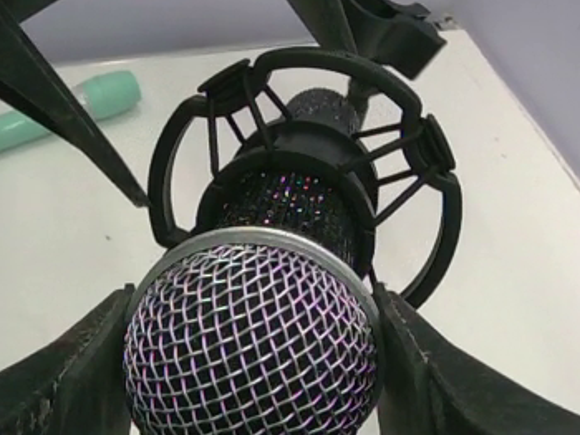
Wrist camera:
Operator: Not the pixel distance, the real one: how far is the point at [579, 321] from the point at [262, 248]?
[A] 61 centimeters
[B] 35 centimeters
[C] 106 centimeters
[D] 20 centimeters
Robot: A
Operator: If I'm looking through this camera, how far away is the point at [77, 334]?
[A] 11 centimeters
[B] 25 centimeters
Robot: A
Operator: How far back from the lens is the point at [58, 318]?
[A] 29 centimeters
[B] 56 centimeters
Robot: B
Operator: I want to know how far the point at [126, 392] is from the point at [209, 258].
[A] 9 centimeters
[B] 3 centimeters
[C] 5 centimeters
[D] 15 centimeters
Robot: B
Operator: i need the depth for the point at [579, 321]
[A] 65 centimeters
[B] 131 centimeters
Robot: A
Operator: Which lies at a shorter distance from the camera: the point at [239, 2] or the point at [262, 248]?
[A] the point at [262, 248]
[B] the point at [239, 2]
Robot: A
Operator: Give me the range from the camera to the point at [209, 258].
[A] 12 centimeters
[B] 6 centimeters
Robot: A
Operator: How far back from the lens is the point at [126, 392]?
[A] 12 centimeters
[B] 21 centimeters
Robot: A
